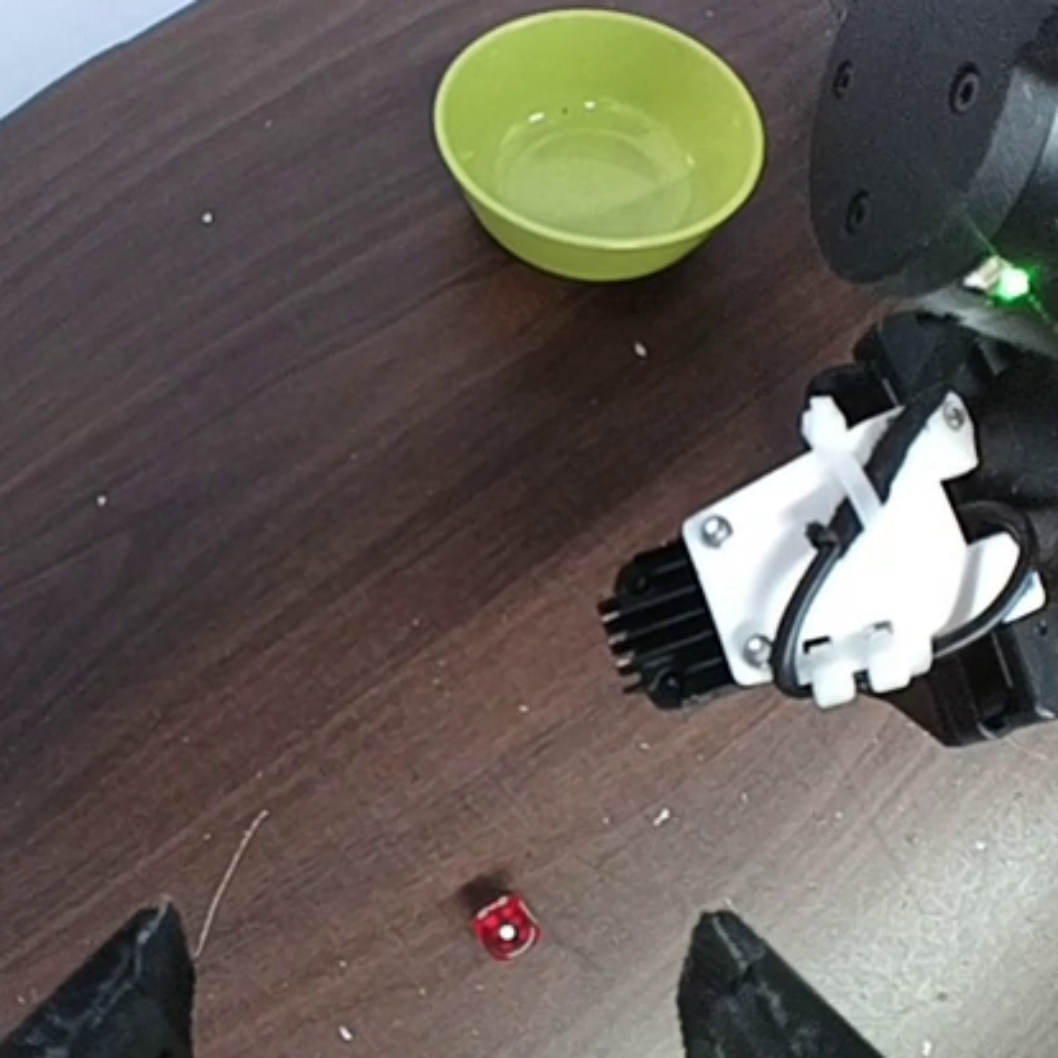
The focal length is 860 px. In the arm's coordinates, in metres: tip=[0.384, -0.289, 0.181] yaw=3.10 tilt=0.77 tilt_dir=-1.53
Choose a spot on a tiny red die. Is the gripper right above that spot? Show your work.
Tiny red die: at (502, 926)
Where the gripper would land: (475, 867)
Offset right in the picture ≈ 0.009 m
Offset up in the picture ≈ -0.018 m
Picture right, in the arm's axes = (cos(yaw), sin(yaw)) = (cos(3.10), sin(3.10)) = (-0.999, 0.042)
Picture up, in the arm's axes = (-sin(yaw), cos(yaw)) = (-0.042, -0.999)
Move = offset right × picture right + offset up × picture up = 0.009 × (-0.999, 0.042) + (-0.018) × (-0.042, -0.999) = (-0.008, 0.018) m
New position = tip + move = (0.384, -0.289) + (-0.008, 0.018) = (0.376, -0.271) m
Length of the move = √((-0.008)² + 0.018²) = 0.01970 m
Lined up (within 0.02 m)? 0.01970 < 0.02, so yes
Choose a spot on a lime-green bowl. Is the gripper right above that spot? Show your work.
Lime-green bowl: at (599, 139)
Where the gripper would land: (475, 867)
Offset right in the picture ≈ 0.053 m
Offset up in the picture ≈ 0.262 m
Picture right, in the arm's axes = (cos(yaw), sin(yaw)) = (cos(3.10), sin(3.10)) = (-0.999, 0.042)
Picture up, in the arm's axes = (-sin(yaw), cos(yaw)) = (-0.042, -0.999)
Move = offset right × picture right + offset up × picture up = 0.053 × (-0.999, 0.042) + 0.262 × (-0.042, -0.999) = (-0.064, -0.260) m
New position = tip + move = (0.384, -0.289) + (-0.064, -0.260) = (0.320, -0.549) m
Length of the move = √((-0.064)² + (-0.260)²) = 0.268 m
Lined up (within 0.02 m)? 0.268 ≥ 0.02, so no
